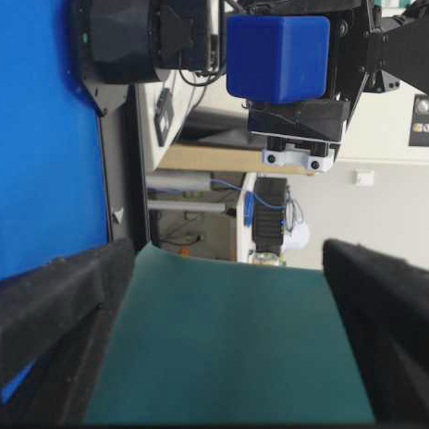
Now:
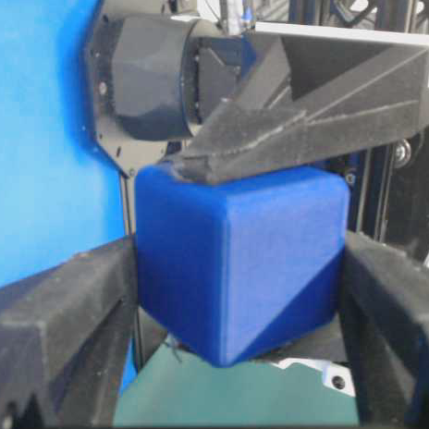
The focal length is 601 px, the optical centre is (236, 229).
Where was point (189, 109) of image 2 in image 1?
[154, 55]
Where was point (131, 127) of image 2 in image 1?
[106, 71]
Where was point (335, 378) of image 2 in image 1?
[312, 163]
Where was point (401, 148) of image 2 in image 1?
[342, 26]
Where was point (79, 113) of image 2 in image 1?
[66, 58]
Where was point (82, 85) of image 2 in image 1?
[68, 35]
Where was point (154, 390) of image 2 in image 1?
[130, 300]
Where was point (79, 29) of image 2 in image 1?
out of view
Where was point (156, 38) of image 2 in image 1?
out of view
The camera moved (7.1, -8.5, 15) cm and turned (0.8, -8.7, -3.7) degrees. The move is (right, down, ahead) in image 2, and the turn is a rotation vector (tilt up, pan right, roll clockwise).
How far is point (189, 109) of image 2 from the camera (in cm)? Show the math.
Same point in image 1: (154, 55)
Lens distortion: small
With the camera's turn undone = (154, 55) rotated by (-0.8, 8.7, 3.7) degrees = (257, 63)
Disparity in x = 257 − 189 = 68 px
Pixels from centre = 257 − 236 = 21 px
Depth = (focal length × move right − pixels from centre × move ahead) ÷ disparity = (601 × 7.1 − 21 × 15) ÷ 68 = (4267.1 − 315) ÷ 68 = 3952.1 ÷ 68 = 58.1 cm
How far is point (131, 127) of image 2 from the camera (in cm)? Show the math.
Same point in image 1: (106, 71)
Lens distortion: small
With the camera's turn undone = (106, 71) rotated by (-0.8, 8.7, 3.7) degrees = (209, 78)
Disparity in x = 209 − 131 = 78 px
Pixels from centre = 209 − 236 = -27 px
Depth = (focal length × move right − pixels from centre × move ahead) ÷ disparity = (601 × 7.1 − (-27) × 15) ÷ 78 = (4267.1 − (-405)) ÷ 78 = 4672.1 ÷ 78 = 59.9 cm
